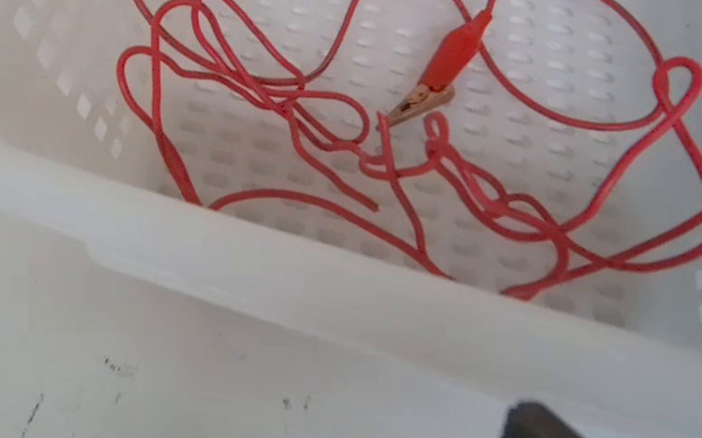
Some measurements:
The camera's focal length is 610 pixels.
- Depth reading at the alligator clip seen at (448, 63)?
1: 26 cm
2: 41 cm
3: 17 cm
- 1
- I need to know: is the spot at pixel (178, 10) over 50 cm from the camera?
1: Yes
2: No
- 2
- I want to know how far the alligator clip seen at (448, 63) is from the spot at pixel (178, 10).
1: 12 cm
2: 5 cm
- 1
- Determine whether the spot at pixel (145, 403) or the spot at pixel (379, 33) is closer to the camera.
1: the spot at pixel (145, 403)
2: the spot at pixel (379, 33)
- 1
